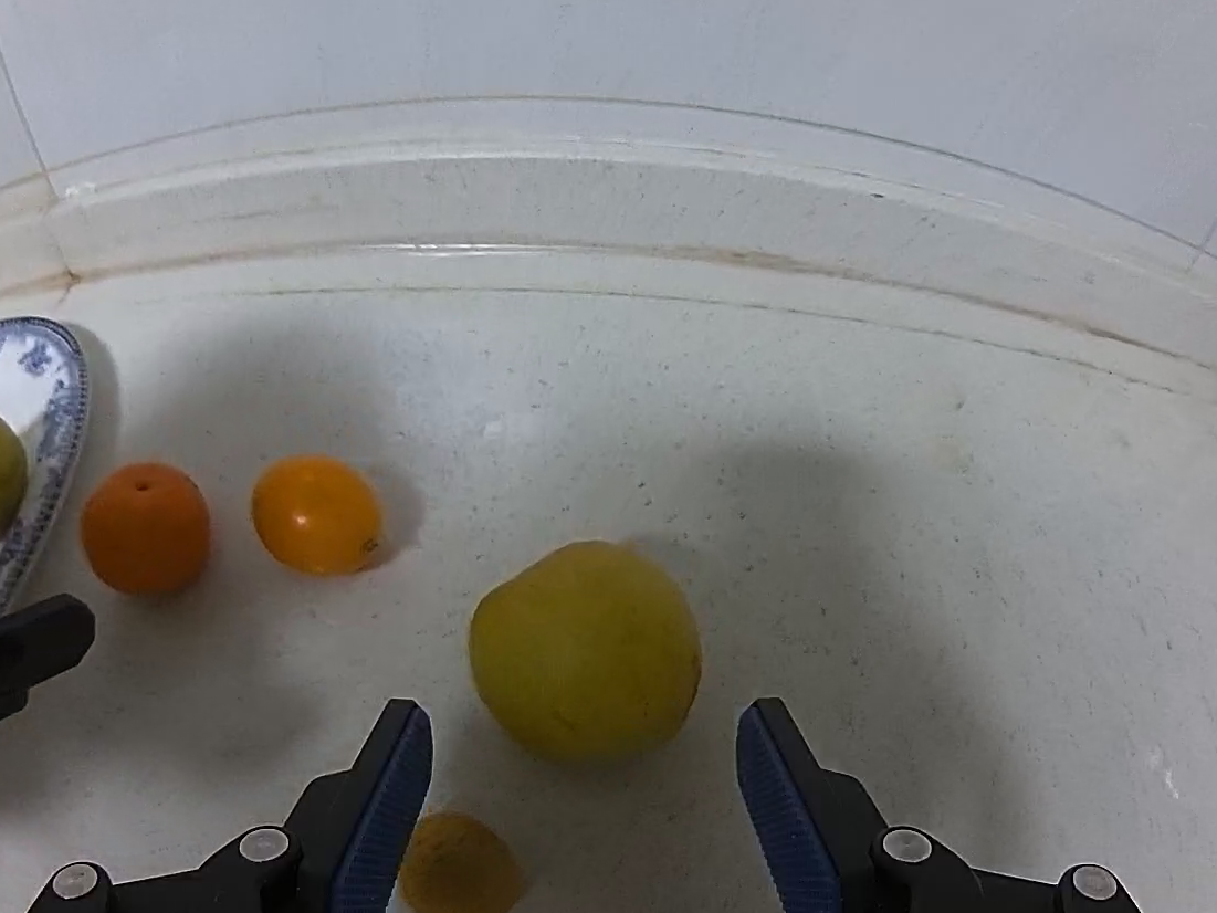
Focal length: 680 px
Would a gripper moving from the orange at pixel (146,520) to the green fruit at pixel (583,649) need to go leftward in the frame?
1: yes
2: no
=> 2
After rotating the image a quarter turn to the left, would the orange at pixel (146,520) sit above or below the green fruit at pixel (583,649)?
1: above
2: below
=> 2
